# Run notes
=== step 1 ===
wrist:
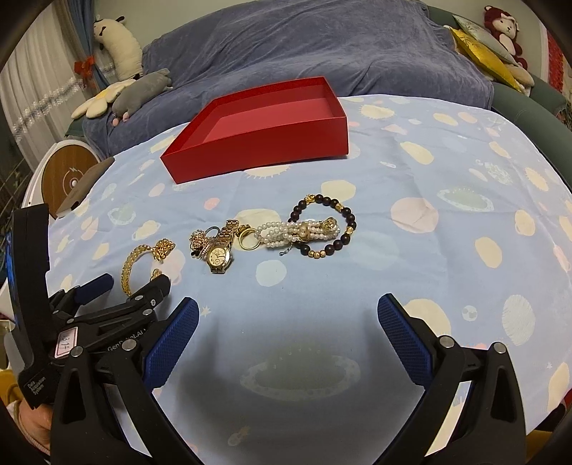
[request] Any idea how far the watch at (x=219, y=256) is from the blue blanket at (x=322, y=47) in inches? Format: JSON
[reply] {"estimate_in": 47.8}
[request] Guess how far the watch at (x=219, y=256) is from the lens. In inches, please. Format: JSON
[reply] {"estimate_in": 7.0}
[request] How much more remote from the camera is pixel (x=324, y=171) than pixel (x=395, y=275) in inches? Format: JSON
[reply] {"estimate_in": 3.6}
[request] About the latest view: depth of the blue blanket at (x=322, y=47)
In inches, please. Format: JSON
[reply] {"estimate_in": 33.0}
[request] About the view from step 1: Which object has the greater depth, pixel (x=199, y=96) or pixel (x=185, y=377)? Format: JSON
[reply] {"estimate": "pixel (x=199, y=96)"}
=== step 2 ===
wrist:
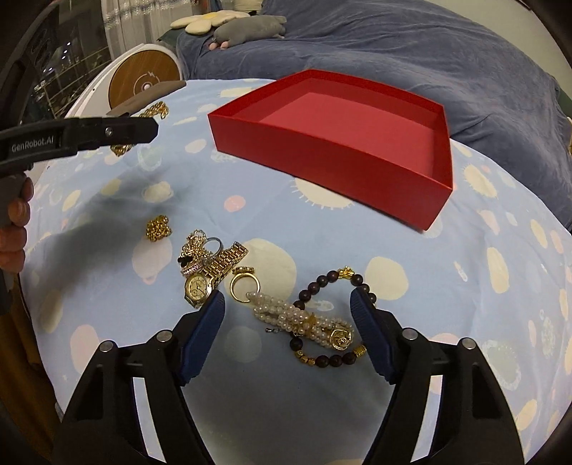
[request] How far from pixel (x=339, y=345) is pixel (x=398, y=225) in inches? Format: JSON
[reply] {"estimate_in": 4.5}
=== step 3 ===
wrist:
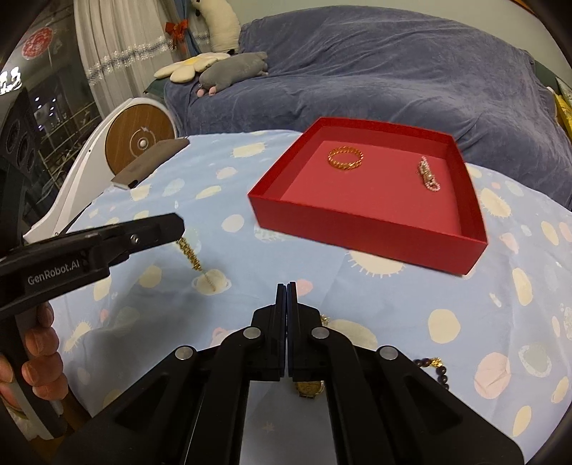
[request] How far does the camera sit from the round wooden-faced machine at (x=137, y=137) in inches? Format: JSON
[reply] {"estimate_in": 34.8}
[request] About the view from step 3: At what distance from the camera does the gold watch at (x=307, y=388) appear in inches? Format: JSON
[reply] {"estimate_in": 5.1}
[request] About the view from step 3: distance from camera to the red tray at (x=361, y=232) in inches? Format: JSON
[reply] {"estimate_in": 7.5}
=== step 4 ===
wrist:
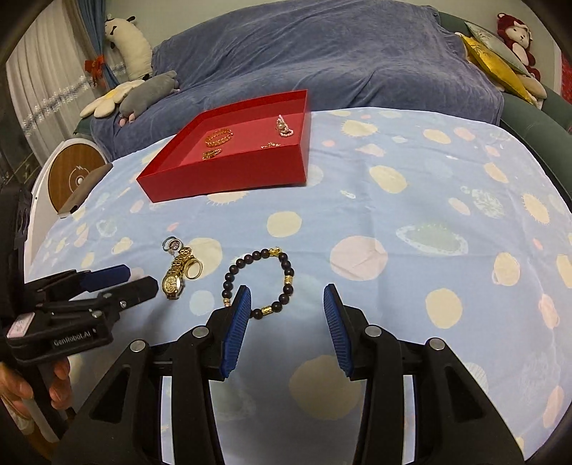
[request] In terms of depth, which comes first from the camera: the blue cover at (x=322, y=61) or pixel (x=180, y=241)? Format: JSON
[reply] {"estimate": "pixel (x=180, y=241)"}
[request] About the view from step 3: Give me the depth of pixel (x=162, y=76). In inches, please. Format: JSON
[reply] {"estimate_in": 37.0}
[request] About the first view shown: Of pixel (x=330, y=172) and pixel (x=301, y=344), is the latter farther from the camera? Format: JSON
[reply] {"estimate": false}
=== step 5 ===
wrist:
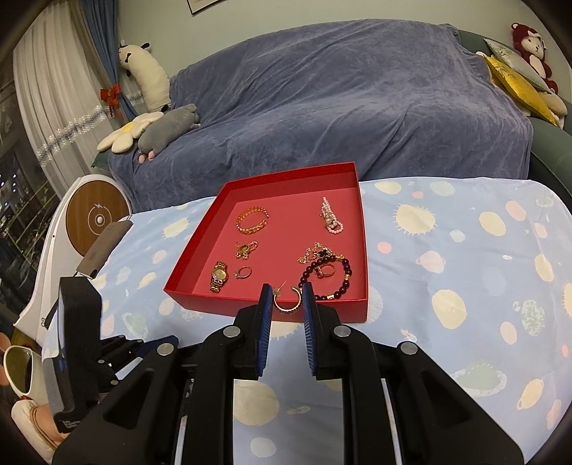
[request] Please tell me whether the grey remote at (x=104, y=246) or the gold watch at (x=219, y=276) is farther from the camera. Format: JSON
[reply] {"estimate": "grey remote"}
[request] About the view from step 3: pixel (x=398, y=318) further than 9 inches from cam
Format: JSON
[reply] {"estimate": false}
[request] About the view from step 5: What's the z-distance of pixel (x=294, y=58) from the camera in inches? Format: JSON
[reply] {"estimate_in": 35.7}
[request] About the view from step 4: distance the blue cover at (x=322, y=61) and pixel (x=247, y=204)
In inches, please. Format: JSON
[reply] {"estimate_in": 38.6}
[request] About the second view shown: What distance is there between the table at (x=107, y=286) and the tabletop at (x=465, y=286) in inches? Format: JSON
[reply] {"estimate_in": 11.9}
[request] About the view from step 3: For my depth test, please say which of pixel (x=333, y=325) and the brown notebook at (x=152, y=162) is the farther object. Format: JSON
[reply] {"estimate": "brown notebook at (x=152, y=162)"}
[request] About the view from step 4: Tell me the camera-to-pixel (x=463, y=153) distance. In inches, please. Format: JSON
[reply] {"estimate_in": 9.5}
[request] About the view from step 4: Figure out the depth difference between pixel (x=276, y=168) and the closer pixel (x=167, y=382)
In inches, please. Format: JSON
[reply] {"estimate_in": 4.1}
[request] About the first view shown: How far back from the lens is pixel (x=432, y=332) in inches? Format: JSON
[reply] {"estimate_in": 2.7}
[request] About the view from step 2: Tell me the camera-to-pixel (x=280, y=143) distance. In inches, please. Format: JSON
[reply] {"estimate_in": 7.2}
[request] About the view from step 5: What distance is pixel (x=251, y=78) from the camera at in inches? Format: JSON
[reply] {"estimate_in": 39.7}
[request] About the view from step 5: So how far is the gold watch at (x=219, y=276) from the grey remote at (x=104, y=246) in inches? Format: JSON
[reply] {"estimate_in": 17.9}
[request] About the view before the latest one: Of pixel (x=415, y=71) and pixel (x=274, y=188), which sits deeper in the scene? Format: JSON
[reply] {"estimate": "pixel (x=415, y=71)"}
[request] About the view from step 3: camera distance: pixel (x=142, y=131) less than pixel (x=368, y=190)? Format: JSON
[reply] {"estimate": false}
